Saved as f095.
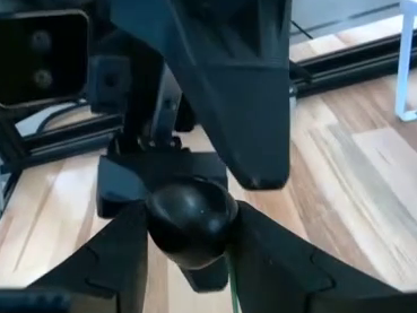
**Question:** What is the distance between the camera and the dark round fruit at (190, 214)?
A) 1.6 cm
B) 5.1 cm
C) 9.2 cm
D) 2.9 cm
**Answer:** C)

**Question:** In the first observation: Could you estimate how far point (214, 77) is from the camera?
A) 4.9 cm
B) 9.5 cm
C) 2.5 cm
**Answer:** B)

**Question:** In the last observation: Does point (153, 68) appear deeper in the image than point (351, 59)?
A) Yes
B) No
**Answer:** B)

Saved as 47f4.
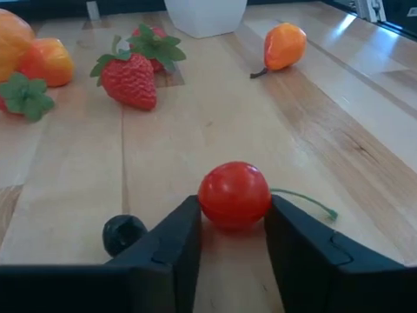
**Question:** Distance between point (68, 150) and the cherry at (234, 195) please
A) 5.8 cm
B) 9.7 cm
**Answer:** B)

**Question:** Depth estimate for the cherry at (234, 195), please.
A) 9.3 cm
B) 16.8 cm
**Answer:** A)

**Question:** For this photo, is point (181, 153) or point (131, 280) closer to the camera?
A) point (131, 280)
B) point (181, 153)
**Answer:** A)

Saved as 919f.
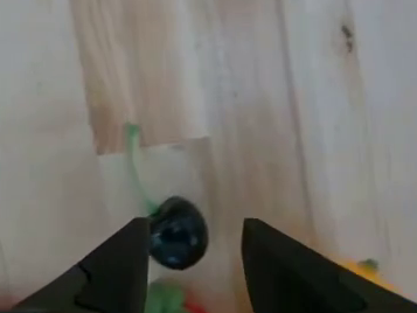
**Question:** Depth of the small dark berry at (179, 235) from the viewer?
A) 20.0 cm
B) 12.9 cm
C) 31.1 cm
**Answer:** B)

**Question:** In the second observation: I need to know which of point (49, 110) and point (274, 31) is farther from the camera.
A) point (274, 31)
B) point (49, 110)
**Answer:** A)

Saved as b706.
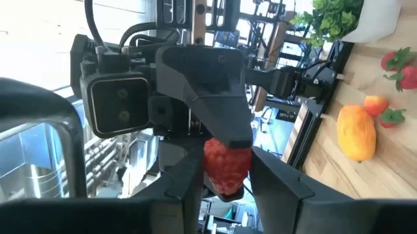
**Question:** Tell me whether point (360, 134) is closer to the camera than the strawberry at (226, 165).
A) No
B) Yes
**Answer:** A)

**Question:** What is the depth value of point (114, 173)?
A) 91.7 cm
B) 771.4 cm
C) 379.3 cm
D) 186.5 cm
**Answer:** C)

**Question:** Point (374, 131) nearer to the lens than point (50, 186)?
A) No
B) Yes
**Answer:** B)

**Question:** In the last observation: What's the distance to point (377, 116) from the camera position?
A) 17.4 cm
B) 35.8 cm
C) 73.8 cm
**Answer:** B)

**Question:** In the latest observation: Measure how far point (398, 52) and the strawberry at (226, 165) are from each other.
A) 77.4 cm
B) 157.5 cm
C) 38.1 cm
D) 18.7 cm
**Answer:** C)

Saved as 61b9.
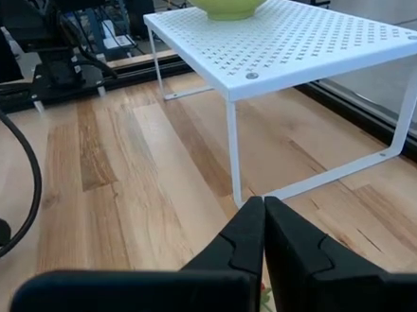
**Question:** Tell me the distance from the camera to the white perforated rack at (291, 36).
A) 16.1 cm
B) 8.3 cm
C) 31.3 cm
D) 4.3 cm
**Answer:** C)

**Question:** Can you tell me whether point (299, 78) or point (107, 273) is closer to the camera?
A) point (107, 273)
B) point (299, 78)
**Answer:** A)

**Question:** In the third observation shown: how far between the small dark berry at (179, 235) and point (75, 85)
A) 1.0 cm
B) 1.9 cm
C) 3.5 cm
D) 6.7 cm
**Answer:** D)

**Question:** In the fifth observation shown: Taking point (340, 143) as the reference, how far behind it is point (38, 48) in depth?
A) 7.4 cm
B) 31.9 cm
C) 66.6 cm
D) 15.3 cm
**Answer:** D)

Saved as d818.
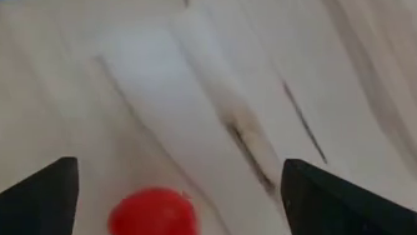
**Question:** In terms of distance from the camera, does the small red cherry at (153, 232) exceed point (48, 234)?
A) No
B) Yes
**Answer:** B)

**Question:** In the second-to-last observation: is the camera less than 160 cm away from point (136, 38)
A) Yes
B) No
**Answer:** B)

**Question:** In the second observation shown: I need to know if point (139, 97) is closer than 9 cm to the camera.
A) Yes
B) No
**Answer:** B)

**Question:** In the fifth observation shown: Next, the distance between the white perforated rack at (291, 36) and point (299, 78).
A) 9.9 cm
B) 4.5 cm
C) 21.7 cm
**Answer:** A)

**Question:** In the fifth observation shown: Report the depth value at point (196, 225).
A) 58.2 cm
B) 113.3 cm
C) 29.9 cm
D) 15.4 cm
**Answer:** C)

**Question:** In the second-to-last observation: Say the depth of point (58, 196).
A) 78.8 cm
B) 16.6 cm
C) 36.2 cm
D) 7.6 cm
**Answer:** C)

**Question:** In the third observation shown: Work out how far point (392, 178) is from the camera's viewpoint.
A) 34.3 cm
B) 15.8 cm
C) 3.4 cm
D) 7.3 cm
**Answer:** B)

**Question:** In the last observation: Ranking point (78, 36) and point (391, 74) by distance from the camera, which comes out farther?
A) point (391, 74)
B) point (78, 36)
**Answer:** A)

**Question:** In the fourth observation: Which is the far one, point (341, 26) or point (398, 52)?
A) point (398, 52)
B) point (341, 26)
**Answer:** B)

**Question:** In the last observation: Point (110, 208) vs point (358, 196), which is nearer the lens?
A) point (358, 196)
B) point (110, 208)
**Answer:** A)

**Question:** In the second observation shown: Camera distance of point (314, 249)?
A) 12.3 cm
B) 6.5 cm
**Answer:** B)

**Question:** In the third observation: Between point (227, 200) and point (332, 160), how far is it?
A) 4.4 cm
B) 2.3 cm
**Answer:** A)

